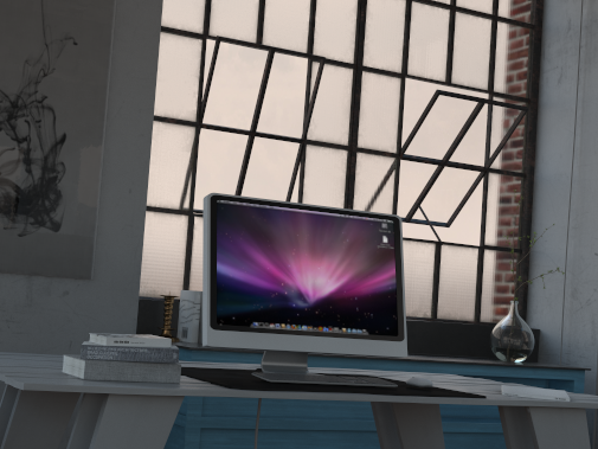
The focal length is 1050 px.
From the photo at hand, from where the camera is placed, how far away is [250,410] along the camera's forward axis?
4557 mm

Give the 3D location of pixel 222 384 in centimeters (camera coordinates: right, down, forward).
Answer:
(-21, 43, 283)

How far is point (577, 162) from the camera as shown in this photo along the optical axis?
237 inches

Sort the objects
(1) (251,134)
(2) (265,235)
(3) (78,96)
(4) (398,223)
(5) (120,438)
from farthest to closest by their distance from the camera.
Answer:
(1) (251,134), (3) (78,96), (4) (398,223), (2) (265,235), (5) (120,438)

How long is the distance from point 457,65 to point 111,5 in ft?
7.35

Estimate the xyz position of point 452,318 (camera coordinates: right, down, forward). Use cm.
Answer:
(87, 53, 603)

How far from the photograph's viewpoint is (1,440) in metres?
3.39

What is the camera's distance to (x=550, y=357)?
6056 millimetres

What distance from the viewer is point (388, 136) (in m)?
5.86

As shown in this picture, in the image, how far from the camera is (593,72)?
5986 mm

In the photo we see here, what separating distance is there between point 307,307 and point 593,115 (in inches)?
127

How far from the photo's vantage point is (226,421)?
4489 mm

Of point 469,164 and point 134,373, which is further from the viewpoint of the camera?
point 469,164

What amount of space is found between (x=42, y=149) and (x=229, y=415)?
1.41 meters

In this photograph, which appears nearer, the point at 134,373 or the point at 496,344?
the point at 134,373

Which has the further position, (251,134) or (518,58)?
(518,58)

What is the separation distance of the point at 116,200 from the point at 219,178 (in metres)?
0.83

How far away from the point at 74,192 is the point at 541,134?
2.99 metres

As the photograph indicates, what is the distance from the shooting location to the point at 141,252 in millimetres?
4776

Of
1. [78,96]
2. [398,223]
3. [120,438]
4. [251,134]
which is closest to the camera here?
[120,438]

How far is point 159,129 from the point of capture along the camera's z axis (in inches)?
204

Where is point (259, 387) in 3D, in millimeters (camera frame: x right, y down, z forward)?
(-105, 436, 2798)

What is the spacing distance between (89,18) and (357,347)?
7.12 feet
